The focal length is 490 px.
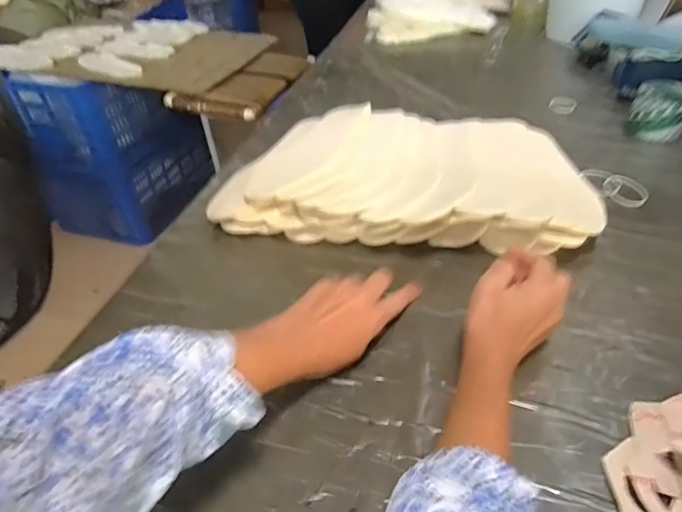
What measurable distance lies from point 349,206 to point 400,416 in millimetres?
218

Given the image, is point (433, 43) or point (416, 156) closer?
point (416, 156)

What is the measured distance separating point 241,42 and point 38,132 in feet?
2.163

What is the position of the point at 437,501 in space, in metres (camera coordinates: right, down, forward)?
(0.052, 0.129, 0.258)

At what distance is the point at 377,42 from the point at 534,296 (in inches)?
30.81

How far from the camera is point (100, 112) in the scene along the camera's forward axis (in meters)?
1.455

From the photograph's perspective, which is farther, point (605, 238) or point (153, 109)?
point (153, 109)

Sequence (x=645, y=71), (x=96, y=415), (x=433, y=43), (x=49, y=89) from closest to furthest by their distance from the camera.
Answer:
(x=96, y=415), (x=645, y=71), (x=433, y=43), (x=49, y=89)

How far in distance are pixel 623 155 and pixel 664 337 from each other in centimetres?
34.6

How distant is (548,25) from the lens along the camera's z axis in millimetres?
1000

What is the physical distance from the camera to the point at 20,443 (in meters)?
0.210

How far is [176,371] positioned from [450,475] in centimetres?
16.5

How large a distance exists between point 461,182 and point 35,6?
1.675 m

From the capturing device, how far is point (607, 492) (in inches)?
13.00

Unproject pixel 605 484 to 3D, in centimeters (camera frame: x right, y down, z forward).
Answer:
(18.6, 16.0, 33.4)

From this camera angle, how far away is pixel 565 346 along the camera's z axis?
423mm

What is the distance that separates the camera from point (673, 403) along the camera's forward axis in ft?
1.218

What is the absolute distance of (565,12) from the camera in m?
0.958

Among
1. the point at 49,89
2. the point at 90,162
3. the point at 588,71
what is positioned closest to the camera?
the point at 588,71

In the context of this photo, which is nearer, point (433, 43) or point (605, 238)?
point (605, 238)

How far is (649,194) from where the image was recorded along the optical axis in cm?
58.0

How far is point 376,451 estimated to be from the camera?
364mm

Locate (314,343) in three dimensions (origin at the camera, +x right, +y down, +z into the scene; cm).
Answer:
(-2.0, 6.9, 39.5)
